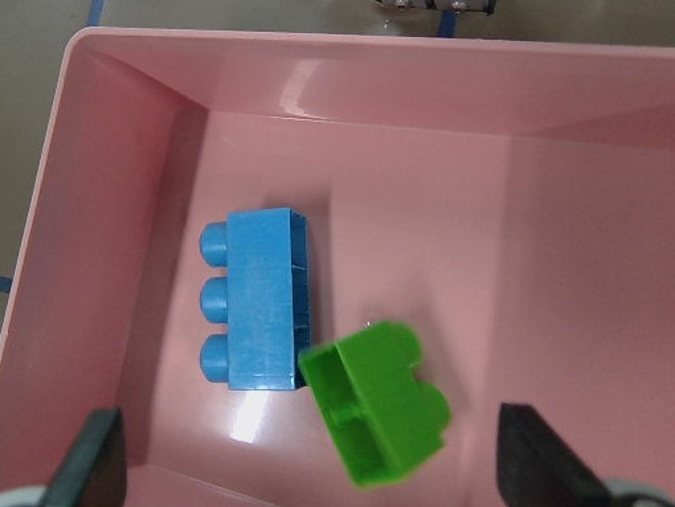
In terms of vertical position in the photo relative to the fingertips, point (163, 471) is further down.
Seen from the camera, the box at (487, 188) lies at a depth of 32.9 cm.
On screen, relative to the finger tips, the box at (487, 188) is higher.
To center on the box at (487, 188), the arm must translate right.
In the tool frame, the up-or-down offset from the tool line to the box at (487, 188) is 4.4 cm up.
